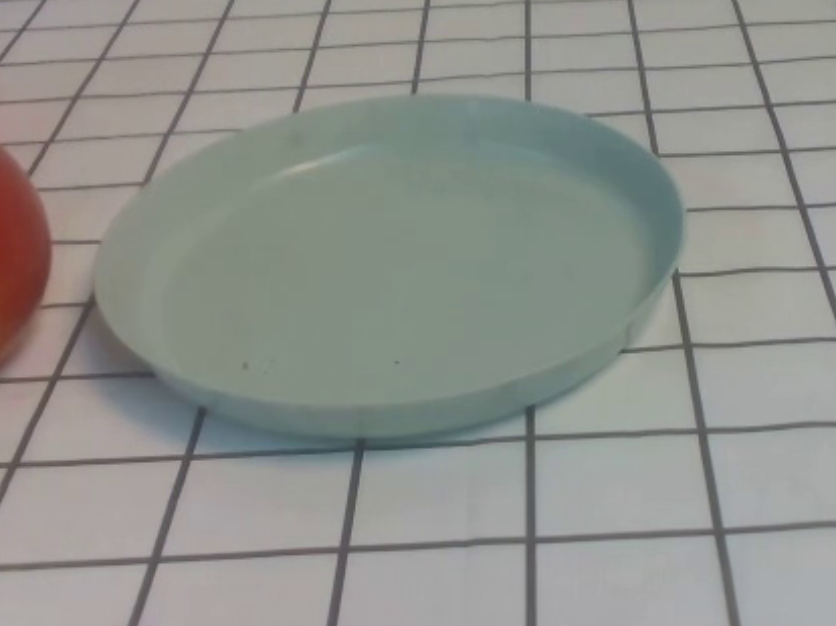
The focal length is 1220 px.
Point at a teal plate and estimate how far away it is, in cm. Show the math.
Position in the image: (386, 267)
Edges: (95, 268), (671, 268)
Span in pixels = 671 - 95 = 576 px
Physical span ≈ 18.7 cm
Distance from the camera = focal length · physical span / span in pixels = 1220 · 18.7 / 576 = 39.6 cm
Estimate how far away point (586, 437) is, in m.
0.36
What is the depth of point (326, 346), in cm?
39.2
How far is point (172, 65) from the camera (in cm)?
55.5
